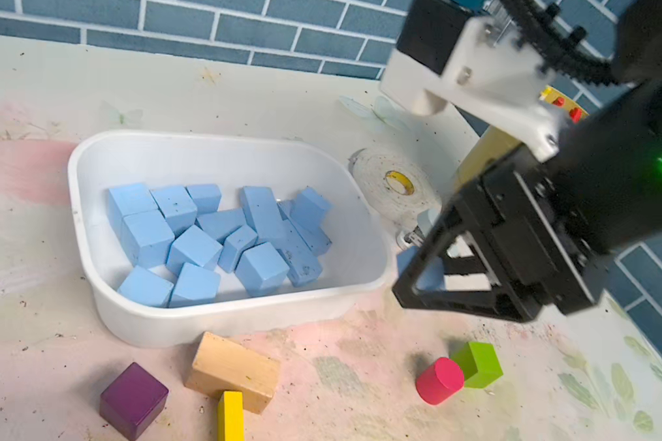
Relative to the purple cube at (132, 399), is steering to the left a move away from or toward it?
Toward.
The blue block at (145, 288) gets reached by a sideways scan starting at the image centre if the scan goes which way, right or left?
Left.
